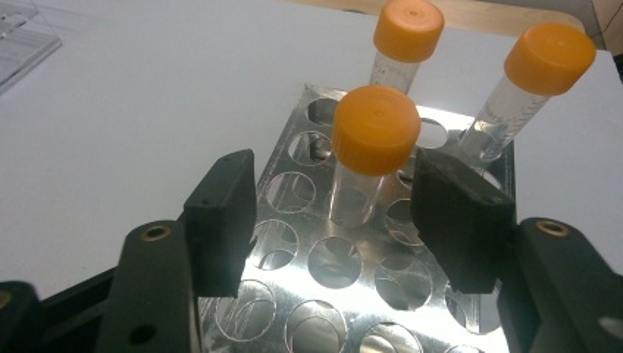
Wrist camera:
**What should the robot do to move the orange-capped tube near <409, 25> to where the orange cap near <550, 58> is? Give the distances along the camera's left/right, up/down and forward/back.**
3.8 cm to the right / 1.3 cm down / 0.8 cm back.

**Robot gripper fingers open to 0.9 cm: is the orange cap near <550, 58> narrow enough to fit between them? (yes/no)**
No.

